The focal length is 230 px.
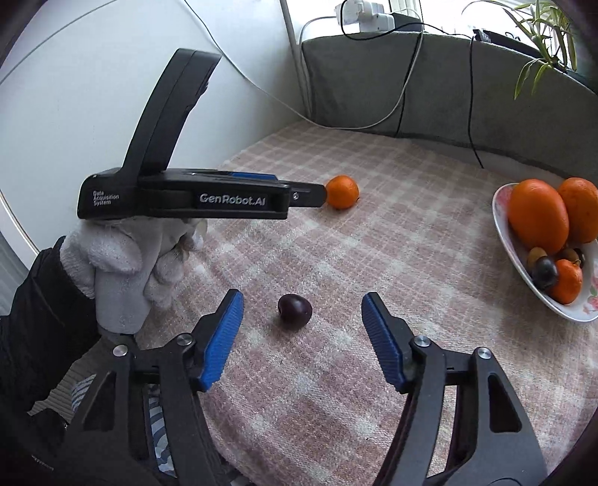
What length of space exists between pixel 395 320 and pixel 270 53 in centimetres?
50.0

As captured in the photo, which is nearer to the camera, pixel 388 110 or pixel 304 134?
pixel 388 110

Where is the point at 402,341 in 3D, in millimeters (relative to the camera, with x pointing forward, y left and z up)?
(74, -38, -39)

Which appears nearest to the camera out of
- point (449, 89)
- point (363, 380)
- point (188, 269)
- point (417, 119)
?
point (363, 380)

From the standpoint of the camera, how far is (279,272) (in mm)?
196

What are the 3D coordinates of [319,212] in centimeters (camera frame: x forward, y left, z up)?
(24.9, -2.1, 2.6)

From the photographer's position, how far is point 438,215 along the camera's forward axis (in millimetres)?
207

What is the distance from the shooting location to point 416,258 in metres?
0.180

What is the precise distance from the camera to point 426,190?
241 millimetres

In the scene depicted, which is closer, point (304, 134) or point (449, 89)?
point (449, 89)

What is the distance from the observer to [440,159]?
0.287 m

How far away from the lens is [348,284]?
173 millimetres

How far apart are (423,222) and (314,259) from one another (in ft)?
0.378

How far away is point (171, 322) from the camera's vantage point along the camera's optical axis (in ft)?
0.568

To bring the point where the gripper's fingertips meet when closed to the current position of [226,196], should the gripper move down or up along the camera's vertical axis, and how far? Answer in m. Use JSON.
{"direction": "up", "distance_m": 0.056}

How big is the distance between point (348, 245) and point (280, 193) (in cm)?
10.4

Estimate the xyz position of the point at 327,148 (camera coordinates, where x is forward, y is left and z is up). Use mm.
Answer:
(359, -44, 143)

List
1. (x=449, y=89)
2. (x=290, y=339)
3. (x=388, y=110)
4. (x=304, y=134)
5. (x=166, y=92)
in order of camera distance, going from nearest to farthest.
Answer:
(x=166, y=92) < (x=290, y=339) < (x=449, y=89) < (x=388, y=110) < (x=304, y=134)

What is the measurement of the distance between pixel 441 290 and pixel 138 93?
0.451 meters

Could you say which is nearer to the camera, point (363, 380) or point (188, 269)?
point (363, 380)

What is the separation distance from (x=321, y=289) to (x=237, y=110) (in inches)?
14.64

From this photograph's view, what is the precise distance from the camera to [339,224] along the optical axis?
0.229 m

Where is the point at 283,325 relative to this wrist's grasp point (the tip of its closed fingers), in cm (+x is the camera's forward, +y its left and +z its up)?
(2.9, 1.3, -2.8)

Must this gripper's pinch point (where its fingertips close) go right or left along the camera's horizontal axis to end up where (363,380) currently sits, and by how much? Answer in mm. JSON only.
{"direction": "right", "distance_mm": 38}

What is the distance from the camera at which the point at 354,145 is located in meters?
0.354

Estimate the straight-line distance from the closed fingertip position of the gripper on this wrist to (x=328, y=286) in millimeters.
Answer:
51

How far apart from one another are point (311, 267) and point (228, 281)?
0.246 ft
